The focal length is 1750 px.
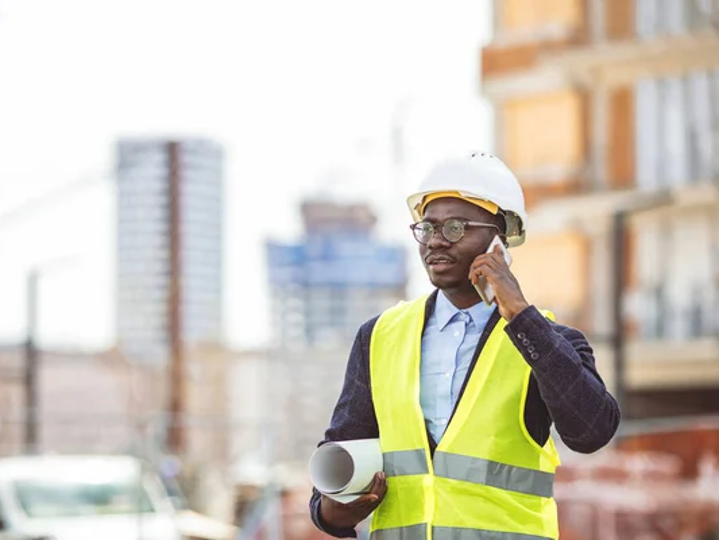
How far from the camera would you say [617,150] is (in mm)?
39793

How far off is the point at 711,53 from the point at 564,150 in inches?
184

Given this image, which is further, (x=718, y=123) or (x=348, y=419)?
(x=718, y=123)

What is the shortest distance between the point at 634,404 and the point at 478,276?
3636 centimetres

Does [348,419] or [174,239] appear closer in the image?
[348,419]

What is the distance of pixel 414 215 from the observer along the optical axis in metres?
4.22

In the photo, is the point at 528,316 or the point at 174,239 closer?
the point at 528,316

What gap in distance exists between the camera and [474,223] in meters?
4.02

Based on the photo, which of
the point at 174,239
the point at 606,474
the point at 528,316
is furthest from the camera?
the point at 174,239

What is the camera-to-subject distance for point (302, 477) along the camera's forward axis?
42.4 m

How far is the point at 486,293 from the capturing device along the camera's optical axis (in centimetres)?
390

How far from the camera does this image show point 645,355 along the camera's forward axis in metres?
38.6

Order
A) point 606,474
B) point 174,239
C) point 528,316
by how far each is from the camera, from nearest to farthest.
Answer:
point 528,316 → point 606,474 → point 174,239

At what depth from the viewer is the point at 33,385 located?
38.2 meters

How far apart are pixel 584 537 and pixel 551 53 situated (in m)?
25.9

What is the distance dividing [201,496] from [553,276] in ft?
46.3

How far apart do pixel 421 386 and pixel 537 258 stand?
37744 millimetres

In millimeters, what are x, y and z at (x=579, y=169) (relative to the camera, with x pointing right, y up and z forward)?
(5052, 2309, 40291)

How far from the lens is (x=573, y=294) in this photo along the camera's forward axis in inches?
1590

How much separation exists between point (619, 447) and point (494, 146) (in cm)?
1760

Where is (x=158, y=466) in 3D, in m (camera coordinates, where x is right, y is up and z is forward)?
(-2.25, -2.20, 19.62)

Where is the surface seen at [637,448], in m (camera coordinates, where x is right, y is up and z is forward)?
(4.09, -2.63, 25.82)

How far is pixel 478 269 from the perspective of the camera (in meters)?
3.88
